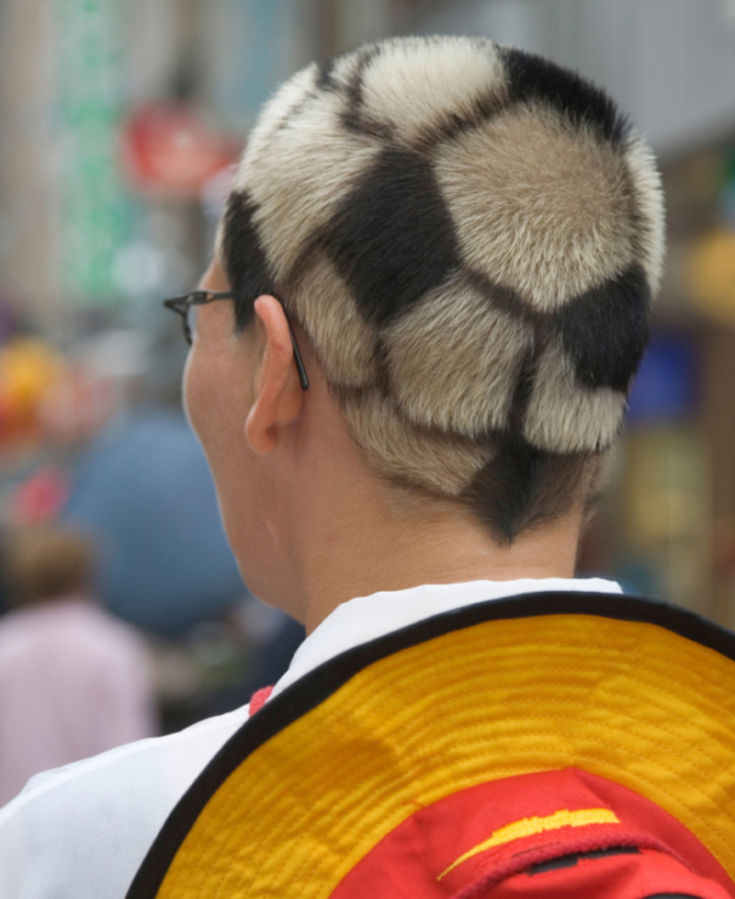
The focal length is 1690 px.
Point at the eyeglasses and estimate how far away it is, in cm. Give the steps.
Pixel: (209, 296)
Edges: (165, 300), (301, 358)
Apparent span = √((301 − 165)² + (358 − 300)²) = 148 px
Actual span ≈ 6.0 cm
Depth = focal length × actual span ÷ apparent span = 1690 × 6.0 ÷ 148 = 68.5 cm
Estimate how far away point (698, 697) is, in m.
0.567
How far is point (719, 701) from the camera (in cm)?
56.8
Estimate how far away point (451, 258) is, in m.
0.593
